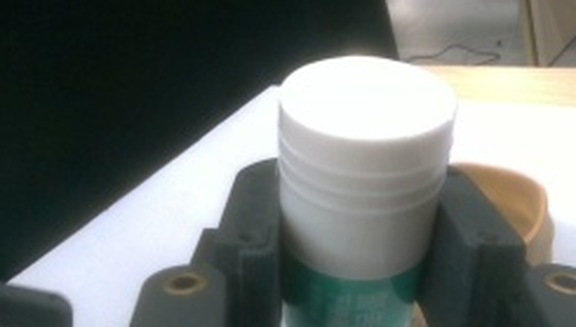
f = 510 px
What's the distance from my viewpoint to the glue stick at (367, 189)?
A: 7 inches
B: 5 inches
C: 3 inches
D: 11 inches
C
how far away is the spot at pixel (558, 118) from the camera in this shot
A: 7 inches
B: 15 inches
B
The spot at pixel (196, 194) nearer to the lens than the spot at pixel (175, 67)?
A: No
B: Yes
B
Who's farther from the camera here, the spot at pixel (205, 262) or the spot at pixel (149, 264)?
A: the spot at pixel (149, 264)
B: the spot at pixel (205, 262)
A
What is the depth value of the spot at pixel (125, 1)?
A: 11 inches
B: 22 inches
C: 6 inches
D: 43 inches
D
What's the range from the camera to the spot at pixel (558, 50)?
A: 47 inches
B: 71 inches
B
